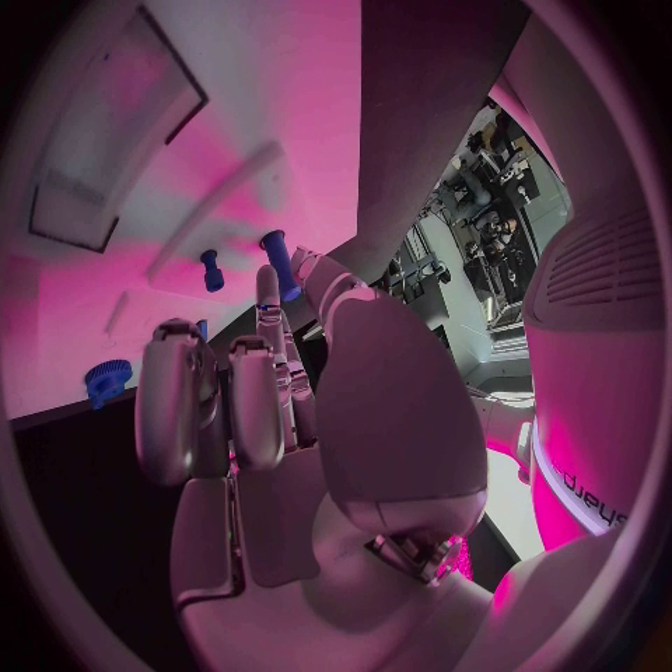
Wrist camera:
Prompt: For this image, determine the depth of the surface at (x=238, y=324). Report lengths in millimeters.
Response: 274 millimeters

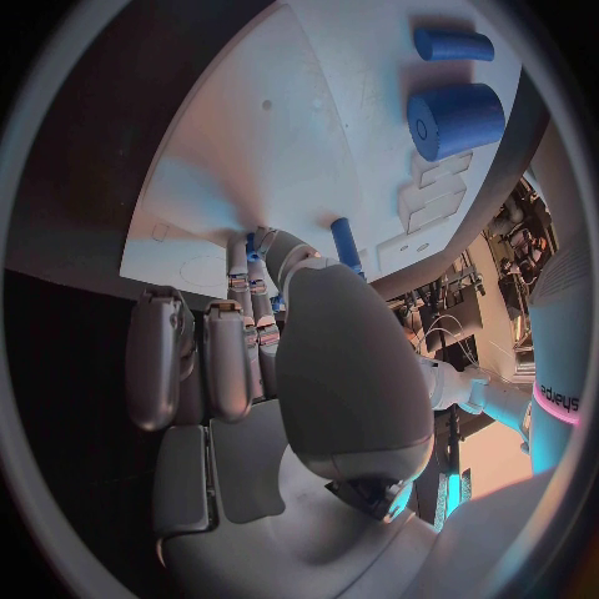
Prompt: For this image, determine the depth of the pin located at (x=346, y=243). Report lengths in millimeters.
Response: 126 millimeters

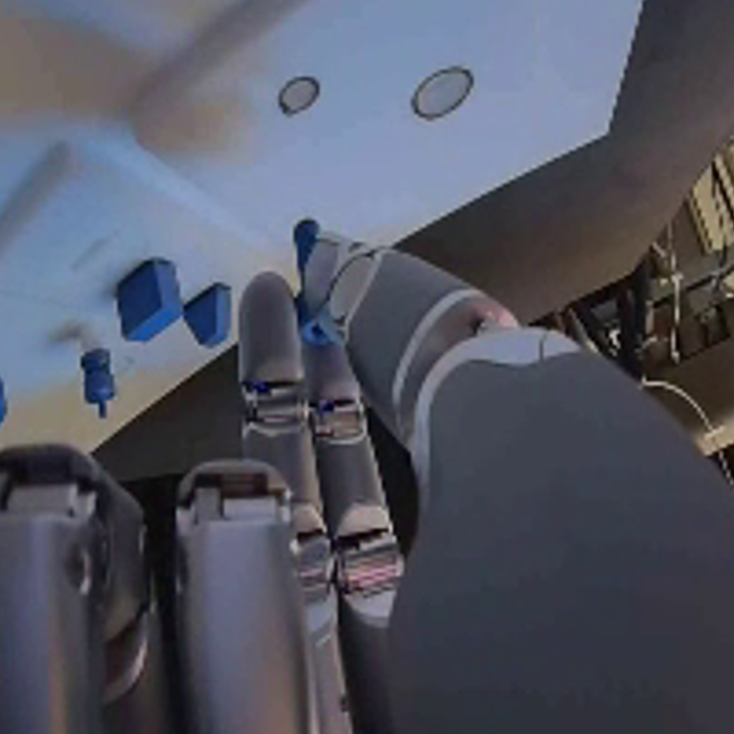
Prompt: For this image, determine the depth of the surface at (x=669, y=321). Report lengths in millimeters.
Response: 1308 millimeters

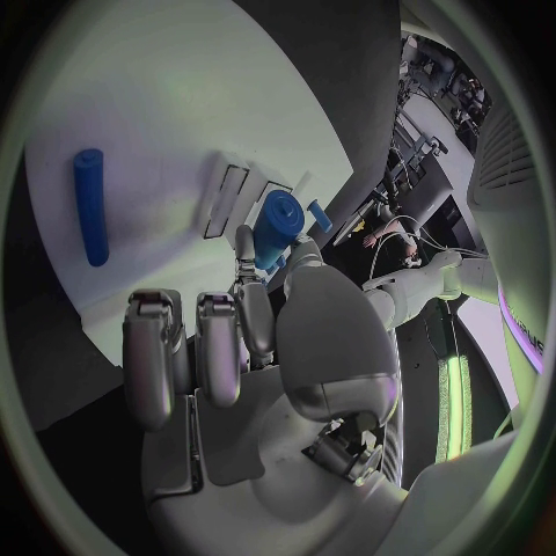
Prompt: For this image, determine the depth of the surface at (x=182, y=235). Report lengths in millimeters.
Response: 112 millimeters

